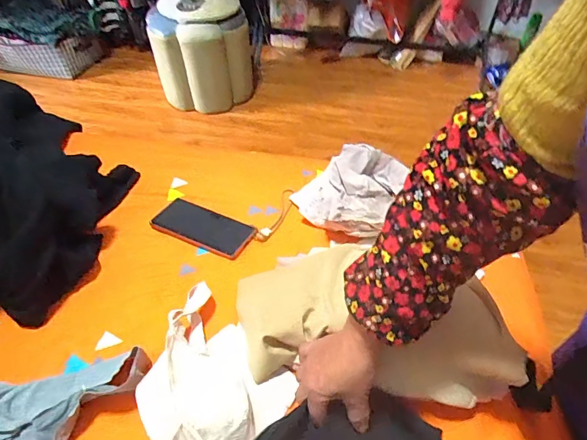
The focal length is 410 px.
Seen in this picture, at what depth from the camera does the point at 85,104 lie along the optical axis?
5.631ft

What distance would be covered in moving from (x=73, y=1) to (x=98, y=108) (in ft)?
1.72

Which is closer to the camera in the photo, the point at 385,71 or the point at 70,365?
the point at 70,365

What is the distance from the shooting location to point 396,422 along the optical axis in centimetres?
44.0

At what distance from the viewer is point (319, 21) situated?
191.4 cm

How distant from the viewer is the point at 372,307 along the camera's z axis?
0.35 m

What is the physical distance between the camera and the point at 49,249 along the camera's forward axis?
545 mm

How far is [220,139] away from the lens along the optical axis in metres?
1.59

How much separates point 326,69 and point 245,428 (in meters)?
1.80

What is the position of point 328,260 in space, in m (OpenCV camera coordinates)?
(0.050, 0.057, 0.566)

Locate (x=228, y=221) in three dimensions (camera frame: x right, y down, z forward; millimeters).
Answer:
(-106, 3, 685)

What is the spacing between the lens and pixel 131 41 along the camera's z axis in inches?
78.38

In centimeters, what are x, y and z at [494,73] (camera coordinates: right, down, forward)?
(95.6, -69.8, 184.9)

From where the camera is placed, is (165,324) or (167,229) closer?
(165,324)

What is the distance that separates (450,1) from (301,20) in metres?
0.71

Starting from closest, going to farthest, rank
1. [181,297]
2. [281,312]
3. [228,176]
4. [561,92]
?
[561,92] < [281,312] < [181,297] < [228,176]

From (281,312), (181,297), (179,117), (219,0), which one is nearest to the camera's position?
(281,312)

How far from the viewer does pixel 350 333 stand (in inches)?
15.69

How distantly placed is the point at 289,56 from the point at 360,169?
1.56 metres

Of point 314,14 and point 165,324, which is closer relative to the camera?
point 165,324

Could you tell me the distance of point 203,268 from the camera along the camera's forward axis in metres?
0.62

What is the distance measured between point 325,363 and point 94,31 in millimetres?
2046

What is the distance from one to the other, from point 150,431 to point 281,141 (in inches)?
52.10
